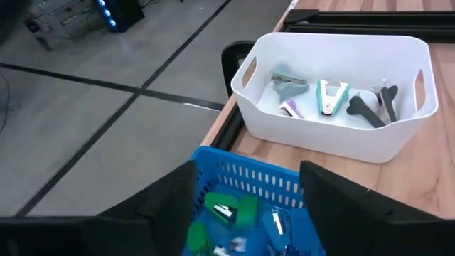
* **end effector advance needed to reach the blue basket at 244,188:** 116 mm
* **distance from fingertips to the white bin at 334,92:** 258 mm
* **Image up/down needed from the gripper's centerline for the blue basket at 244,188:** Down
